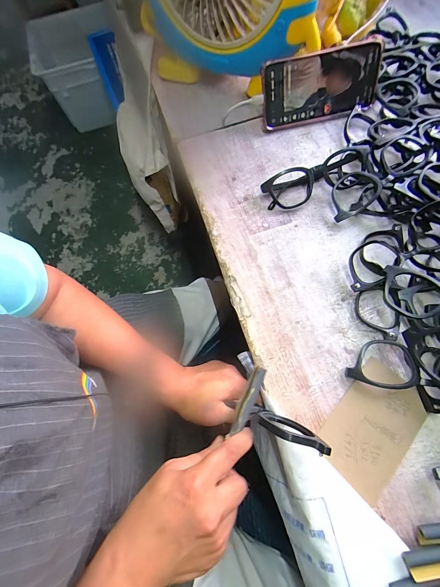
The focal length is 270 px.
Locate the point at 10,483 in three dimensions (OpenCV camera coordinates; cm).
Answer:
(-12.0, 10.9, 15.5)

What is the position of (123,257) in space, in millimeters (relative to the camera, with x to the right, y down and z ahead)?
(-421, -159, 1182)

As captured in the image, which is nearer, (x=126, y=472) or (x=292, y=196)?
(x=126, y=472)

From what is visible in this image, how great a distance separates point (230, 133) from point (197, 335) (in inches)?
14.10

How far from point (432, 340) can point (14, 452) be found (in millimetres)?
372

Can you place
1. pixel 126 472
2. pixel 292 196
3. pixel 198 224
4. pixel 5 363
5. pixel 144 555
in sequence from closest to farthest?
pixel 5 363
pixel 144 555
pixel 126 472
pixel 292 196
pixel 198 224

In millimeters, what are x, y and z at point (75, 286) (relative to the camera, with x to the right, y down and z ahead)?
(-170, -8, 316)

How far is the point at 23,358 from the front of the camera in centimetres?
18.2

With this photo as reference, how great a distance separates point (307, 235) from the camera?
0.34 metres

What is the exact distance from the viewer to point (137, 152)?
2.922ft

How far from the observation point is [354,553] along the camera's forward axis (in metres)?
0.23

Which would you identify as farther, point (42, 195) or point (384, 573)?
point (42, 195)

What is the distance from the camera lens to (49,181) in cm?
134.7

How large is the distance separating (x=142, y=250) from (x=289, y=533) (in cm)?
109.3

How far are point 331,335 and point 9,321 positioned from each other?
0.963ft

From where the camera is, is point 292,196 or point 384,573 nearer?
point 384,573

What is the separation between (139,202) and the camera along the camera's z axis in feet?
4.14

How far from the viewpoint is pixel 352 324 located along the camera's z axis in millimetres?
305

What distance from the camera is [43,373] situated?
0.618 feet

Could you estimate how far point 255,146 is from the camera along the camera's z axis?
399 millimetres

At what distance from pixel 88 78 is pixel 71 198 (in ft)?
1.75

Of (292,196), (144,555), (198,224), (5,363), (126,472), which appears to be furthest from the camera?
(198,224)

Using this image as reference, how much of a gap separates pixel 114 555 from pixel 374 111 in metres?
0.60
